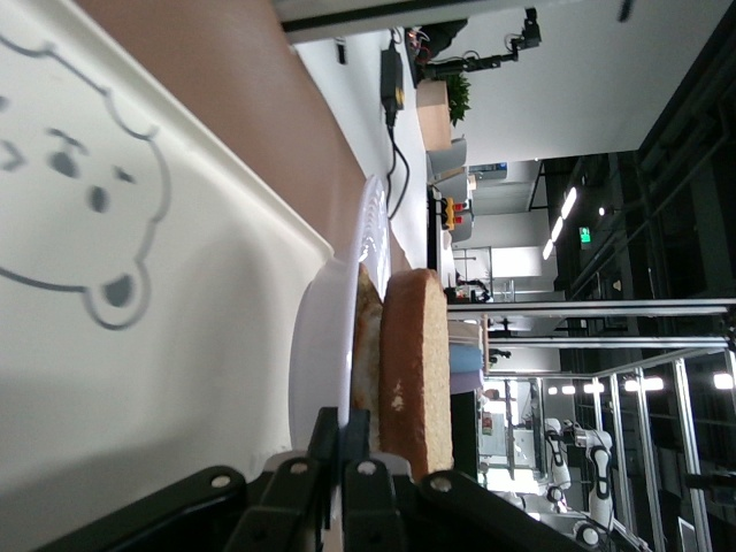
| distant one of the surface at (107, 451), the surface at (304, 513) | The surface at (107, 451) |
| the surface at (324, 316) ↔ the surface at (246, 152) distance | 18.3 centimetres |
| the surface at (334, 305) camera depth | 16.7 centimetres |
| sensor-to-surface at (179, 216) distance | 23.2 centimetres |
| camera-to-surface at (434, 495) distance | 10.6 centimetres |
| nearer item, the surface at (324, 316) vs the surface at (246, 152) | The surface at (324, 316) |
